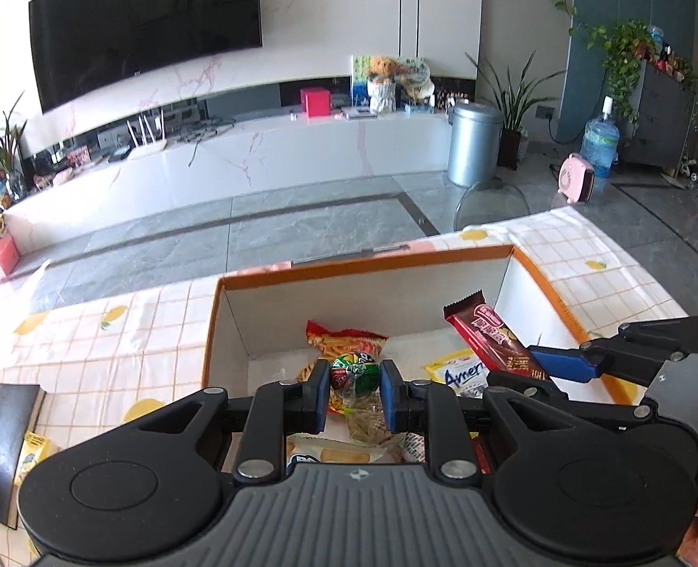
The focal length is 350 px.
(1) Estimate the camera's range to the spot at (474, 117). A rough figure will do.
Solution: 132 cm
